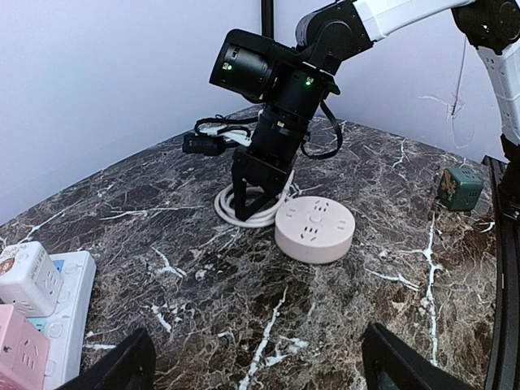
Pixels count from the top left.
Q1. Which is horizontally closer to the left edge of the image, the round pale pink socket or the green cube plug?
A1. The round pale pink socket

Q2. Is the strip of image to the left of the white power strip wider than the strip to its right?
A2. No

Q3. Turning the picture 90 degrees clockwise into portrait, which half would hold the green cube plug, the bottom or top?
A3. Bottom

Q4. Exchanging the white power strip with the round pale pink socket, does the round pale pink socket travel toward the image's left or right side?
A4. Left

